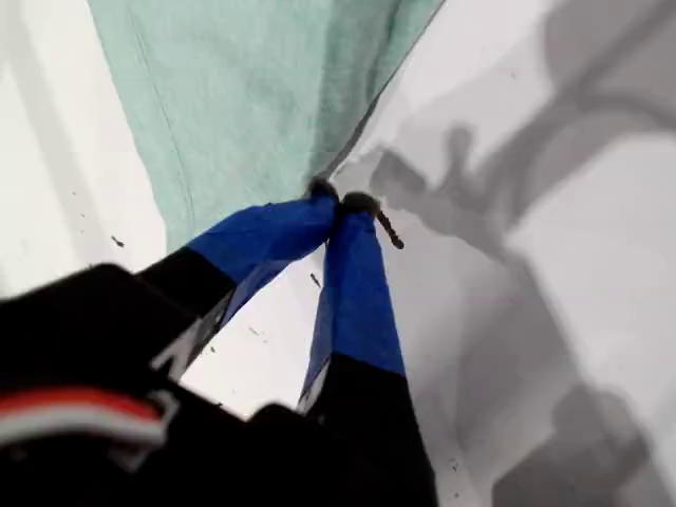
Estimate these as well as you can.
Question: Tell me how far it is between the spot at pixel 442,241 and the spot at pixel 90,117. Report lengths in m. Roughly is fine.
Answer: approx. 0.21 m

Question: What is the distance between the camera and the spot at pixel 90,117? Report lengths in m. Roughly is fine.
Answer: approx. 0.28 m

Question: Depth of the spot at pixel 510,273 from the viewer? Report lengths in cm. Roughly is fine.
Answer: approx. 15 cm

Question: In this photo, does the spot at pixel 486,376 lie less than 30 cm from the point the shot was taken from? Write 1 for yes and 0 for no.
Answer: 1

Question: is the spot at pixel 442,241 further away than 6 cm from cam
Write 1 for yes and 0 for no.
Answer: 1

